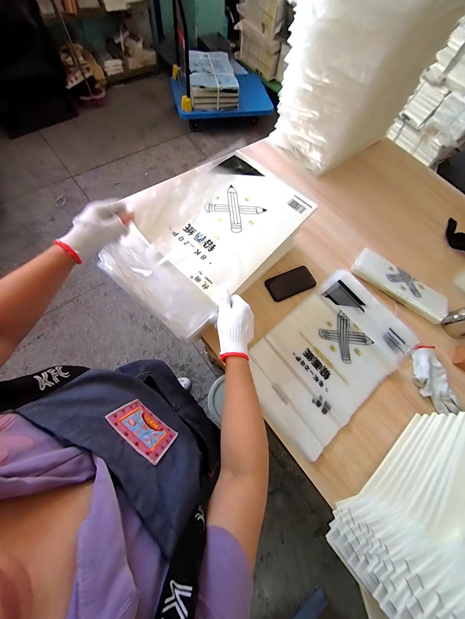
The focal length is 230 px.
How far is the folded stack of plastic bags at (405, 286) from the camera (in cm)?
69.7
